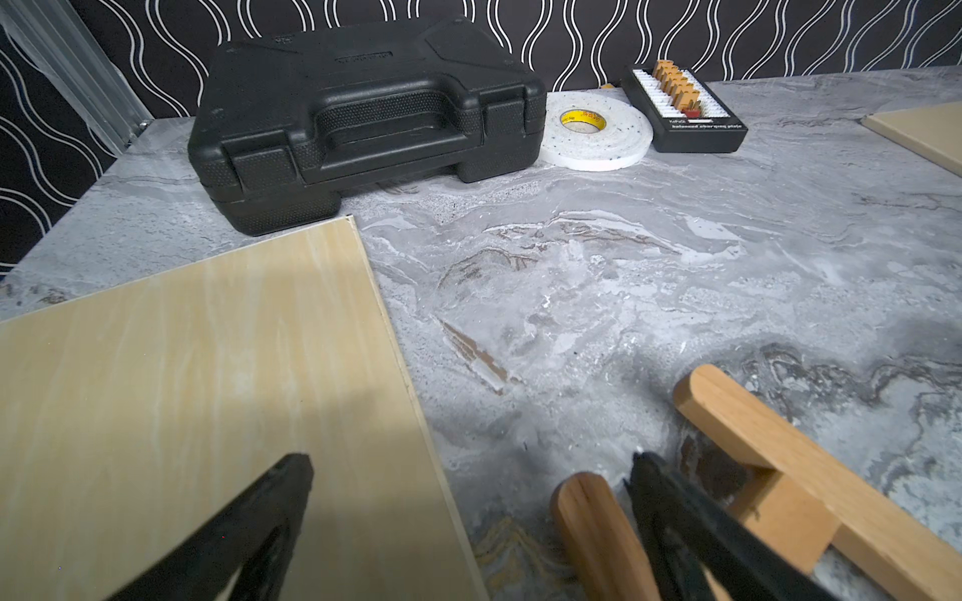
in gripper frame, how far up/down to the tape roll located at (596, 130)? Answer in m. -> The gripper should go 0.065 m up.
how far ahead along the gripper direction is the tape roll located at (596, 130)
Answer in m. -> 0.284 m forward.
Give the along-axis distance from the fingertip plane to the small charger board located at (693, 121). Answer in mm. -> Roughly 257 mm ahead of the tips.
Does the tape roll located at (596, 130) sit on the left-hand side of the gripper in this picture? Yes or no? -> No
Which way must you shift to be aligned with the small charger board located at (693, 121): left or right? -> Should be right.
